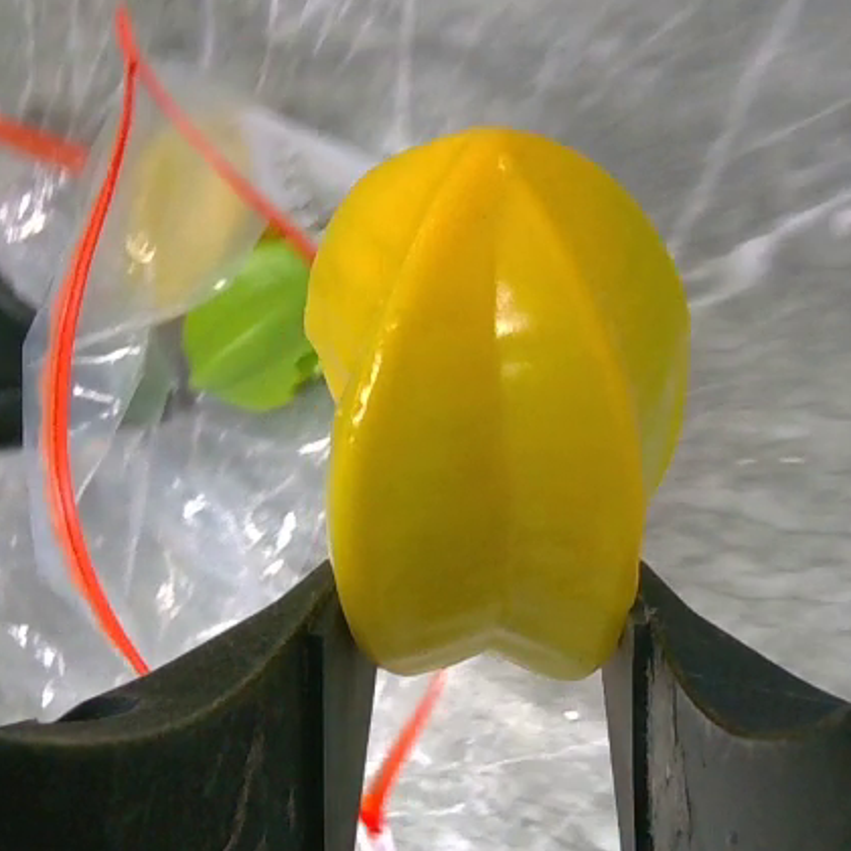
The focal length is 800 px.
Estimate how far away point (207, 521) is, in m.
0.379
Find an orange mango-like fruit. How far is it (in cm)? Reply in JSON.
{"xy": [497, 313], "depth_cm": 9.6}
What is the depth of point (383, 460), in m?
0.098
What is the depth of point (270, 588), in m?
0.366
